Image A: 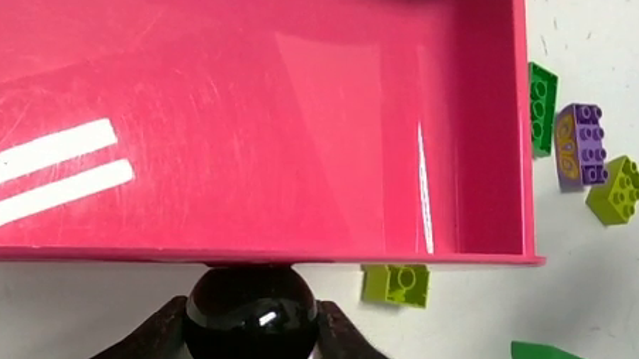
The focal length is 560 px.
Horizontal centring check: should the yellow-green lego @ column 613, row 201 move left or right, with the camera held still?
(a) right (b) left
(b) left

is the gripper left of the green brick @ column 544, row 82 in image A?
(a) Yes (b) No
(a) Yes

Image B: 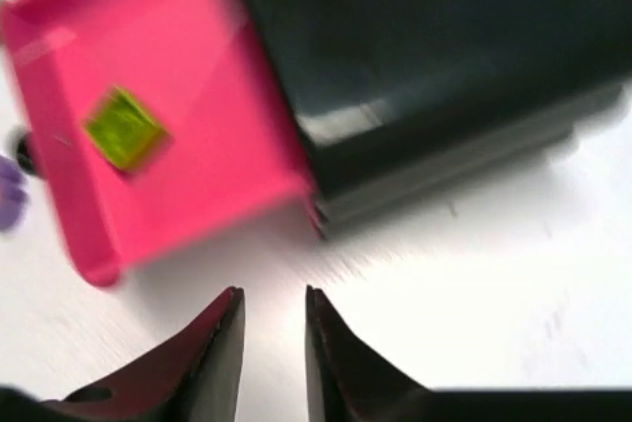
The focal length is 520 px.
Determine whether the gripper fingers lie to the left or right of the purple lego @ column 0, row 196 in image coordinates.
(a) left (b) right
(b) right

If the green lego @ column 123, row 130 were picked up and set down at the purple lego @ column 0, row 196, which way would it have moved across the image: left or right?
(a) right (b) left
(b) left

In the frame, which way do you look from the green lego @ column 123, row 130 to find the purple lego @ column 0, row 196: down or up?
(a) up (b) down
(b) down

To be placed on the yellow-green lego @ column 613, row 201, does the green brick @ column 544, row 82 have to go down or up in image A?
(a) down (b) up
(a) down

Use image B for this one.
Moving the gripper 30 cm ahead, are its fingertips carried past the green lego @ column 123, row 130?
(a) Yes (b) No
(a) Yes

